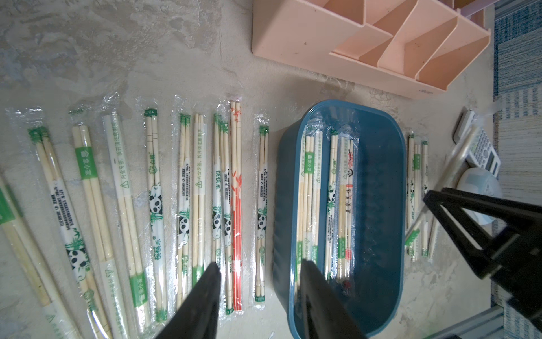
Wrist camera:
On the wrist cam picture, the peach organizer near column 369, row 31 is away from where the fingers aim, vertically, by 11.9 cm up.
The along-axis distance from the fingertips to the peach organizer near column 369, row 31 works out to 19.9 cm.
The side of the gripper that the peach organizer near column 369, row 31 is on is the right.
